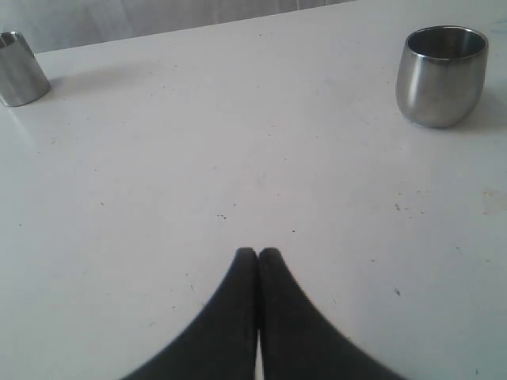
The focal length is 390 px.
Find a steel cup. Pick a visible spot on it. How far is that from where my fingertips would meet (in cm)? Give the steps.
Where the fingertips would meet: at (257, 276), depth: about 12.0 cm
Steel cup: at (441, 74), depth: about 33.3 cm
Forward = object depth - fingertip depth = 33.3 - 12.0 = 21.3 cm
Right of the fingertips: about 15.8 cm
Down from the fingertips: about -11.5 cm
Straight-line distance = sqrt(forward^2 + right^2 + down^2) = sqrt(21.3^2 + 15.8^2 + (-11.5)^2) = 28.9 cm
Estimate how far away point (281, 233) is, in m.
0.297
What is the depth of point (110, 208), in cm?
34.8
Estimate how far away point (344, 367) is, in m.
0.061
